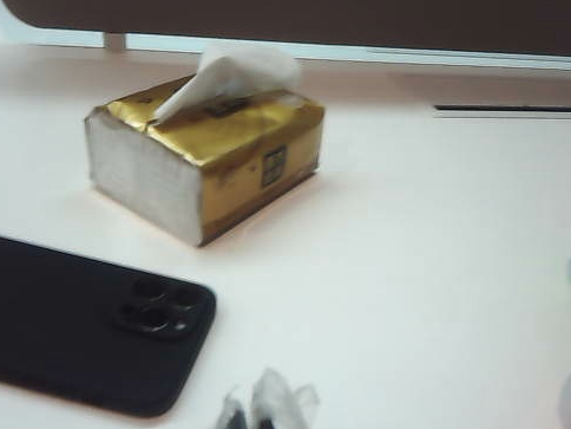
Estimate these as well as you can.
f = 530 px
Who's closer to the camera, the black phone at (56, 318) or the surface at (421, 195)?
black phone at (56, 318)
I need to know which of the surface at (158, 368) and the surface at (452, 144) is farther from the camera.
surface at (452, 144)
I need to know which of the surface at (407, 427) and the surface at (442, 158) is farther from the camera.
surface at (442, 158)
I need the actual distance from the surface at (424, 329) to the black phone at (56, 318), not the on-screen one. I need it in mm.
190
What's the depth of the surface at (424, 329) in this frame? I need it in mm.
296
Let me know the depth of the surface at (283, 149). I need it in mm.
357
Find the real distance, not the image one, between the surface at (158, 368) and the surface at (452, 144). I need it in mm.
355
